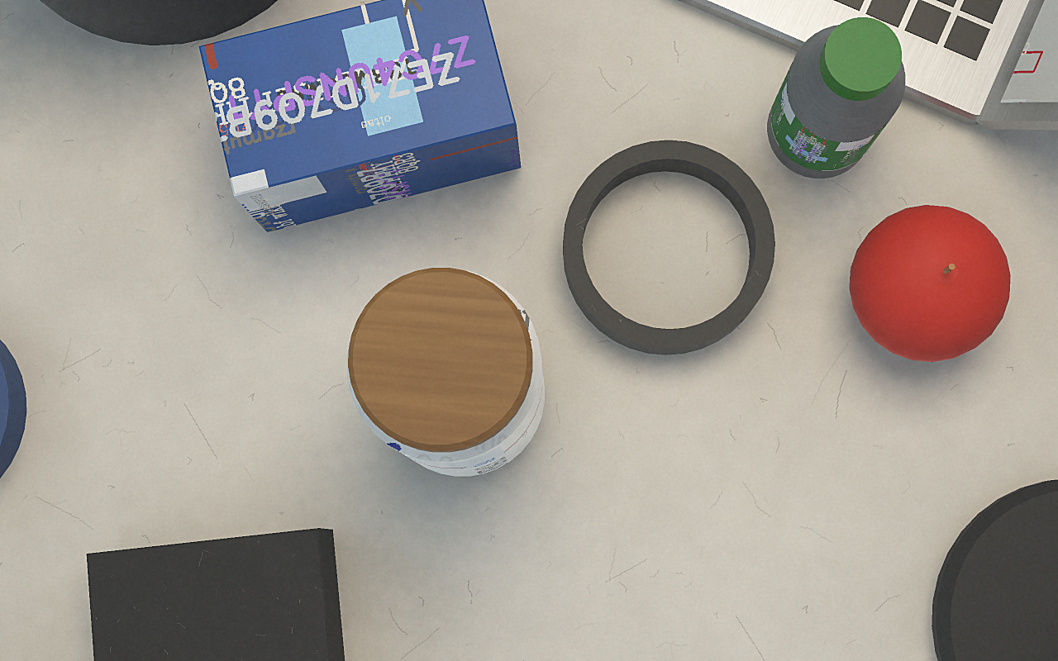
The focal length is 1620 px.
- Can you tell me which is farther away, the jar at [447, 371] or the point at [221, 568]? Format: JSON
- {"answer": "point at [221, 568]"}
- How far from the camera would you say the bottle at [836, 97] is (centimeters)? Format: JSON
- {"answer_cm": 64.5}
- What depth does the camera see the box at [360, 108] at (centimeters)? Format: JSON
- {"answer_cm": 66.7}
